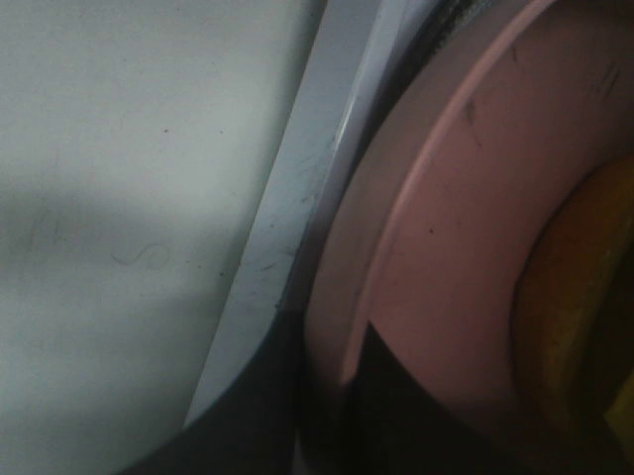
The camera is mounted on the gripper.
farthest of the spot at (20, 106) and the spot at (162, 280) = the spot at (162, 280)
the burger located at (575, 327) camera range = 142 mm
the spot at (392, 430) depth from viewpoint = 69 mm
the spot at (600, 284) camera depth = 143 mm
